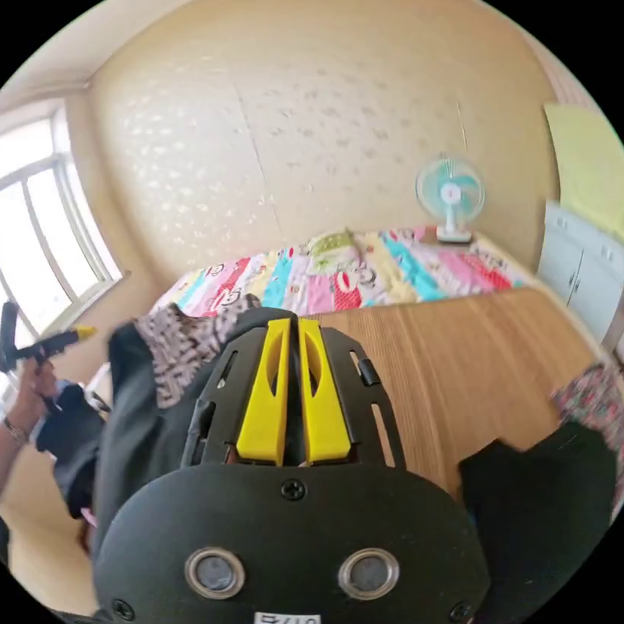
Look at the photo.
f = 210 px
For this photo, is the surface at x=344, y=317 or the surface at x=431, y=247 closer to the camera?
The surface at x=344, y=317
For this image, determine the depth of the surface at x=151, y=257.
167.5 cm
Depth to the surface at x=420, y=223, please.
130.0 cm
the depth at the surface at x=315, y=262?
120.4 cm
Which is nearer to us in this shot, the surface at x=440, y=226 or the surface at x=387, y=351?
The surface at x=387, y=351
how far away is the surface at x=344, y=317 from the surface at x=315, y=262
53.1 cm
